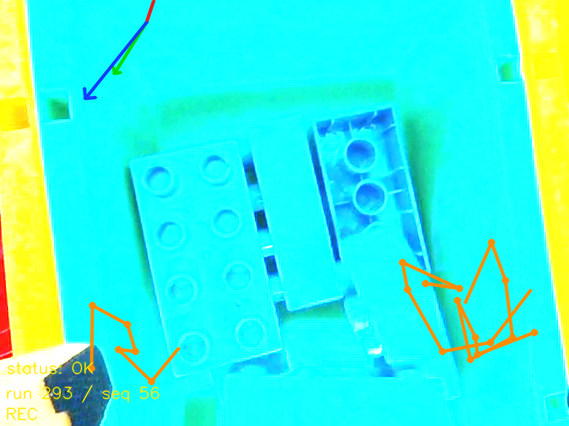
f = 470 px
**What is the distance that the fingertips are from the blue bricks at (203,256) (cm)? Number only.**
5.8

